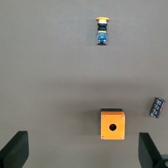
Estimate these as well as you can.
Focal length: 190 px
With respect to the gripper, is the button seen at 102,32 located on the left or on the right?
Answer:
right
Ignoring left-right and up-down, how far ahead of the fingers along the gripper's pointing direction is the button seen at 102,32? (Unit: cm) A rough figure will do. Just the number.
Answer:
42
